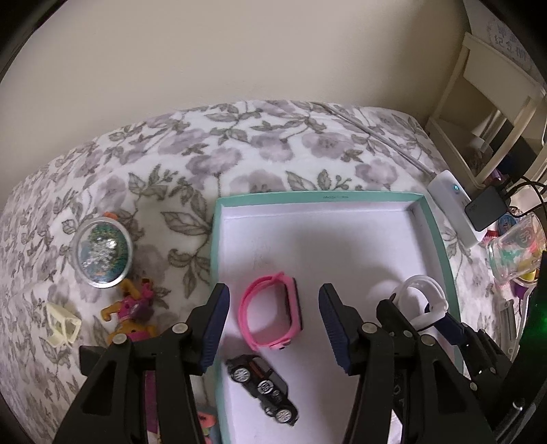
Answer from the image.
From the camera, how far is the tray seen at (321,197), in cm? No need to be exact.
Approximately 20 centimetres.
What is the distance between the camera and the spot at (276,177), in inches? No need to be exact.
Approximately 9 inches.
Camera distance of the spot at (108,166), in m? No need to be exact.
Approximately 0.25 metres.
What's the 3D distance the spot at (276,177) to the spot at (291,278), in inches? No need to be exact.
Approximately 5 inches.
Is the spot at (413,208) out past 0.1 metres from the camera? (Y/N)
Y.
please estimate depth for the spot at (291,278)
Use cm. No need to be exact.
Approximately 17 centimetres.
